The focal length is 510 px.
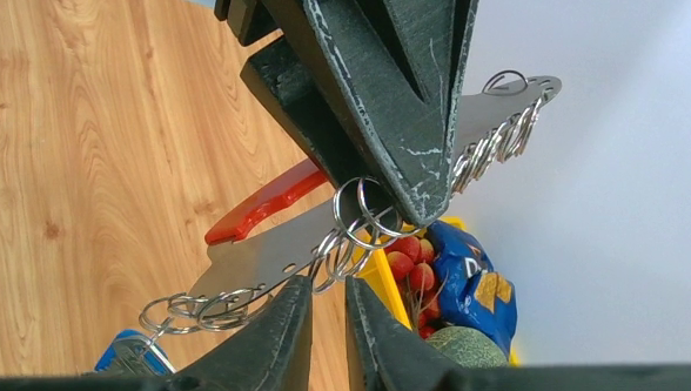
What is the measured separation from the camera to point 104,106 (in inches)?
21.56

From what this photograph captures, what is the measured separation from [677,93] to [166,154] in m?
0.652

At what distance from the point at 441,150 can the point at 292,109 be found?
0.057 m

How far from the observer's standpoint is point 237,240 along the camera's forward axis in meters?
0.194

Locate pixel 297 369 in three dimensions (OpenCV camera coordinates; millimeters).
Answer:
(-10, 37, 106)

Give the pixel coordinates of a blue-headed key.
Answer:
(125,352)

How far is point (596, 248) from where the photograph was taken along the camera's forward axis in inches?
28.59

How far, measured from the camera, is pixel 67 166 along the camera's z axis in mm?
489

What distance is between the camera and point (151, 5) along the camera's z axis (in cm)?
66.4

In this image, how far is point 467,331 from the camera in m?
0.652

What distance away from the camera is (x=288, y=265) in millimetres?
159

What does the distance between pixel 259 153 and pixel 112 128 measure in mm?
197

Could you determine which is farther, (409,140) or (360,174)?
(360,174)

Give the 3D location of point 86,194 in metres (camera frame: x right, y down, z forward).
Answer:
(-0.255, -0.001, 0.489)

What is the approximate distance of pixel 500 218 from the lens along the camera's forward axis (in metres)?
0.822

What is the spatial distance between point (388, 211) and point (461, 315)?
56.9 cm

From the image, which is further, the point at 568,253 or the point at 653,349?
the point at 568,253

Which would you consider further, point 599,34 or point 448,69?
point 599,34
